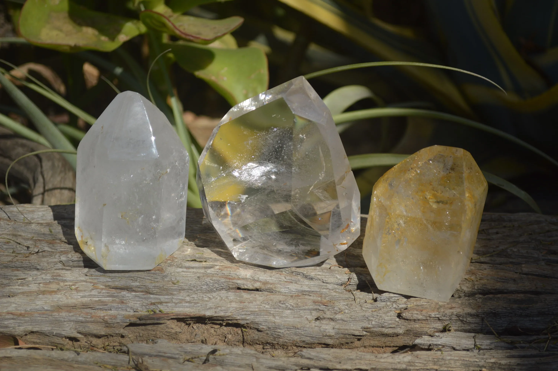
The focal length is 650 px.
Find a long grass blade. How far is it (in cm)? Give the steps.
Position in the image: (394, 63)
Endpoints: (305, 75), (506, 93)
Size in pixels = √((506 − 305)² + (93 − 75)²) = 202 px
True size ≈ 8.1 cm
Depth = focal length × true size ÷ size in pixels = 650 × 8.1 ÷ 202 = 26.1 cm
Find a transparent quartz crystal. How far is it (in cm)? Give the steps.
Position in the image: (279, 180)
Endpoints: (264, 92), (296, 264)
Size in pixels = √((296 − 264)² + (264 − 92)²) = 175 px
True size ≈ 6.4 cm
Depth = focal length × true size ÷ size in pixels = 650 × 6.4 ÷ 175 = 23.8 cm
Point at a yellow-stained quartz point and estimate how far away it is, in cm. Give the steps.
Position in the image: (425, 222)
Endpoints: (400, 293), (451, 147)
Size in pixels = √((451 − 400)² + (293 − 147)²) = 155 px
True size ≈ 5.4 cm
Depth = focal length × true size ÷ size in pixels = 650 × 5.4 ÷ 155 = 22.6 cm
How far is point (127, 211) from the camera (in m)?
0.23
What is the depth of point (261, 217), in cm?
24.2
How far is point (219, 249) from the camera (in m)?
0.26
